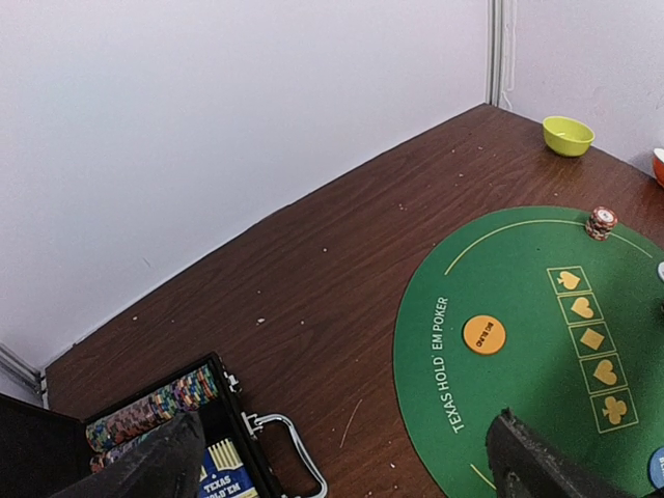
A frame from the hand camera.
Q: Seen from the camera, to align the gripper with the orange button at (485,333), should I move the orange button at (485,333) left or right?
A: left
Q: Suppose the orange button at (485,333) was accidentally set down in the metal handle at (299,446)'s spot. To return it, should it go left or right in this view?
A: right
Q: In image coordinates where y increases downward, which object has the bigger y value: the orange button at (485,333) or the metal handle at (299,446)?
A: the metal handle
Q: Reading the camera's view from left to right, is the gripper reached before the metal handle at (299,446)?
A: no
